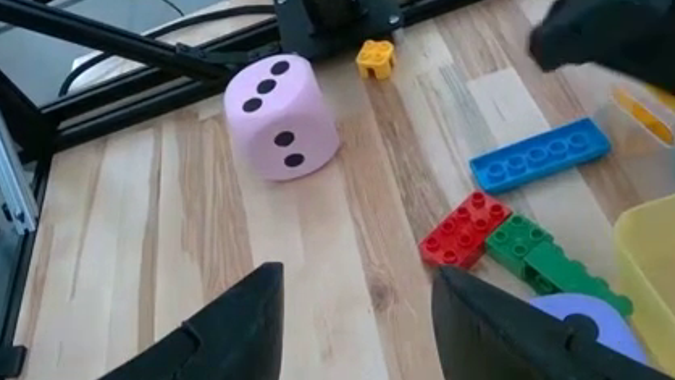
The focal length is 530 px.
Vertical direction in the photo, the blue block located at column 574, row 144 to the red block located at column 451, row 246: down.
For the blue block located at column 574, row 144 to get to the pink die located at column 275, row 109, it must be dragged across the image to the left.
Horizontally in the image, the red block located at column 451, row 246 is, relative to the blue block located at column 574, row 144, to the left.
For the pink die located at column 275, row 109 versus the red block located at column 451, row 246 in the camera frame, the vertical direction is up.
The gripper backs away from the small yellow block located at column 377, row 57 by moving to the left.
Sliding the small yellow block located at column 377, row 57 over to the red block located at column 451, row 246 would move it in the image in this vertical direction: down.
